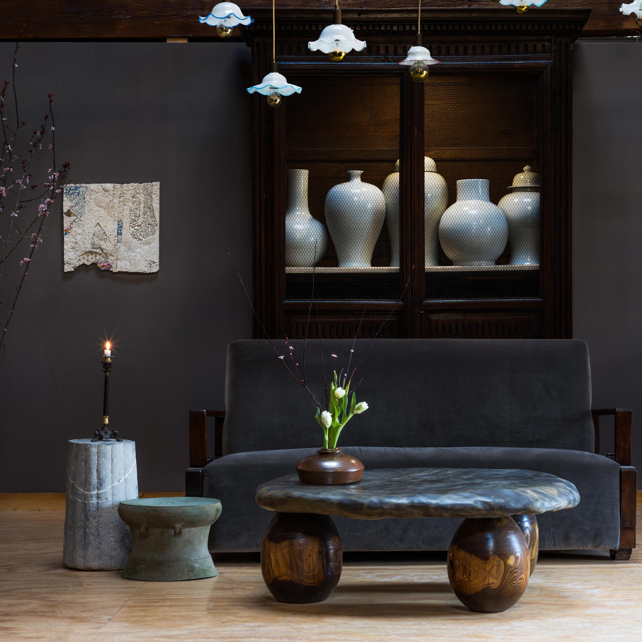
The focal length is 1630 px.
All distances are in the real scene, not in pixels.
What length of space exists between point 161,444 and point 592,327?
234 cm

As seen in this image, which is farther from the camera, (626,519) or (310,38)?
(310,38)

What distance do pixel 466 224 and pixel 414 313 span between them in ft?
1.63

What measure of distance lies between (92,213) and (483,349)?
246cm

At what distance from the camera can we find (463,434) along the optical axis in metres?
6.87

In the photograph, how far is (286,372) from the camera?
7.04 meters

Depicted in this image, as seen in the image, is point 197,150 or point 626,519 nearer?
point 626,519

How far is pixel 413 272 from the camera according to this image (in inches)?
309

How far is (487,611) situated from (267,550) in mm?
678

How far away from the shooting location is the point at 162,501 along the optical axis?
19.0ft

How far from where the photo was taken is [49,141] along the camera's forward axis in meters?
8.58

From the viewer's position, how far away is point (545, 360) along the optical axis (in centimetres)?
705

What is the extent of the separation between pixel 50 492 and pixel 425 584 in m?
3.62

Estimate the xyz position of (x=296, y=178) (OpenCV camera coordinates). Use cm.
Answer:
(-12, -69, 792)

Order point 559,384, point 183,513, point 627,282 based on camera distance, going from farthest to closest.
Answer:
1. point 627,282
2. point 559,384
3. point 183,513

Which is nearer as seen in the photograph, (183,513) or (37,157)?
(183,513)

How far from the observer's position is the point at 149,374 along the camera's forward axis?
28.1 feet

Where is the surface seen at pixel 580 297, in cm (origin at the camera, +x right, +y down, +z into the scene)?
(136, -12, 853)

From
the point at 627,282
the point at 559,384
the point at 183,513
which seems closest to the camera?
the point at 183,513

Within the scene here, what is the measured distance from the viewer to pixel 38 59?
8625 millimetres

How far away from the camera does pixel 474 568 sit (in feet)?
14.9

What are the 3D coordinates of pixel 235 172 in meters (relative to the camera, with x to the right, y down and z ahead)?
(-0.45, -0.78, 8.61)

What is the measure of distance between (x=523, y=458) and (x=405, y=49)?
8.50 ft
